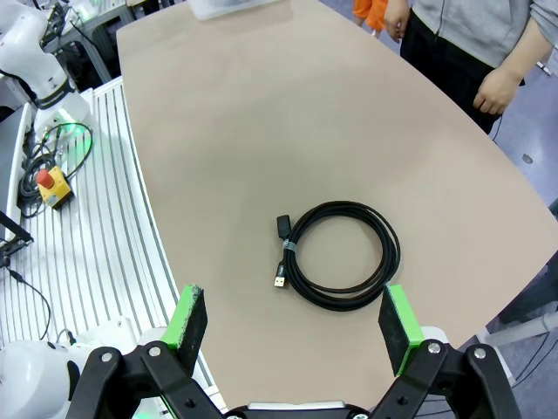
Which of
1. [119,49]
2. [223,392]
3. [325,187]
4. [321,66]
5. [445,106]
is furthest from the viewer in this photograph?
[119,49]

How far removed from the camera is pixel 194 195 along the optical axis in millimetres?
479

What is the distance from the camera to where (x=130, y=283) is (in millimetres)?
574

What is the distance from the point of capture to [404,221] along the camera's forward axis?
43.1 centimetres

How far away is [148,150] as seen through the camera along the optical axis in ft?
1.760

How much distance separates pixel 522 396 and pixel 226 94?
161.3 centimetres

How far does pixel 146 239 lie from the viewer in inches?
24.26

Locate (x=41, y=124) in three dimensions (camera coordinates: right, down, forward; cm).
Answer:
(-72.2, -28.2, 73.2)

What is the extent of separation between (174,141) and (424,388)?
550 millimetres

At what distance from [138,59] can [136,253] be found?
20.04 inches

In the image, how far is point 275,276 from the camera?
1.312 ft

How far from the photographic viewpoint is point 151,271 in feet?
1.911

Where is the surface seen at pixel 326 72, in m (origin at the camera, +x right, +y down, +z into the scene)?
(0.097, -0.298, 0.599)

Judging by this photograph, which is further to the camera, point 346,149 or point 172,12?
point 172,12

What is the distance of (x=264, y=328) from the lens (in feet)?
1.238

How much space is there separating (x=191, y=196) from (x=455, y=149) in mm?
454

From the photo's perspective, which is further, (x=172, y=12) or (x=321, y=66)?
(x=172, y=12)

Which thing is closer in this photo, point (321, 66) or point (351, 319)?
point (351, 319)

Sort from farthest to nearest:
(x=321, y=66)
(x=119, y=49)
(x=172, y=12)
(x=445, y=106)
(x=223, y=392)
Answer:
(x=172, y=12) → (x=119, y=49) → (x=321, y=66) → (x=445, y=106) → (x=223, y=392)

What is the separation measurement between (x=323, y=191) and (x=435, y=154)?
211 millimetres

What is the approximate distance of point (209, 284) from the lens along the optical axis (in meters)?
0.410

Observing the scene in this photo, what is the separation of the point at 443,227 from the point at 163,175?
0.453 m

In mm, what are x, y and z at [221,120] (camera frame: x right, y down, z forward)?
(-105, -177, 554)
